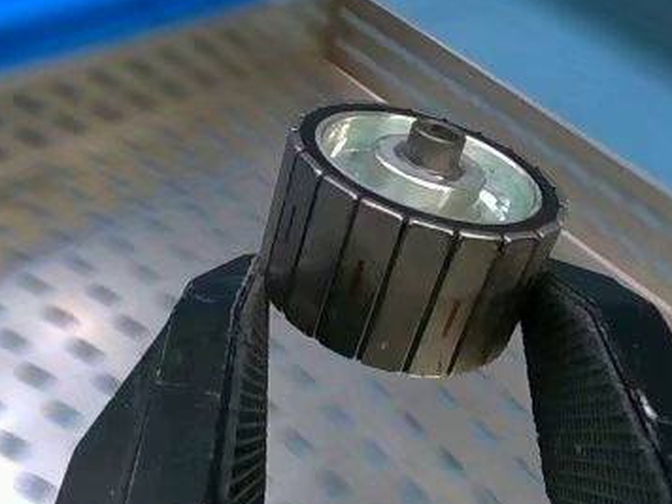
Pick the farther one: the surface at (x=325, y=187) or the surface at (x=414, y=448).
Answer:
the surface at (x=414, y=448)
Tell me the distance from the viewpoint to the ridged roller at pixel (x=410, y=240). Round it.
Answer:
approx. 8 cm
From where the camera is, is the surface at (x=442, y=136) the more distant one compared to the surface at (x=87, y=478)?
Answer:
yes
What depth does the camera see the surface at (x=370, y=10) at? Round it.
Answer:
approx. 32 cm
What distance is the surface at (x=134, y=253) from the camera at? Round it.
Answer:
approx. 24 cm
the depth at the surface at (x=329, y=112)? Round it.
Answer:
approx. 10 cm
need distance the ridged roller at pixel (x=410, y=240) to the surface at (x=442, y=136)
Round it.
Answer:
approx. 2 cm
